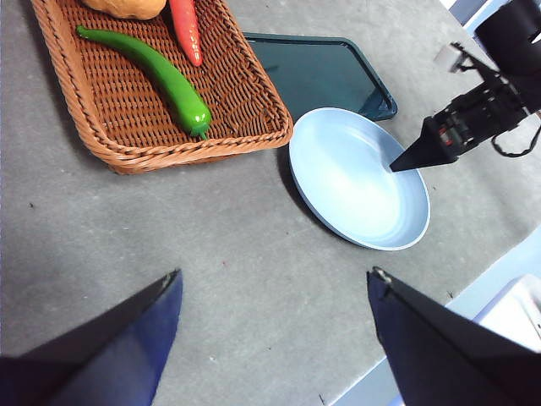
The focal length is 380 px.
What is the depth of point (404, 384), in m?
0.106
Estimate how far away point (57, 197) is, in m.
0.309
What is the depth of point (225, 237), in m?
0.358
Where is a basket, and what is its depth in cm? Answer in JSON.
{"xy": [254, 101], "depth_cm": 40.2}
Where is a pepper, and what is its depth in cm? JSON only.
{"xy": [150, 71], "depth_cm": 37.8}
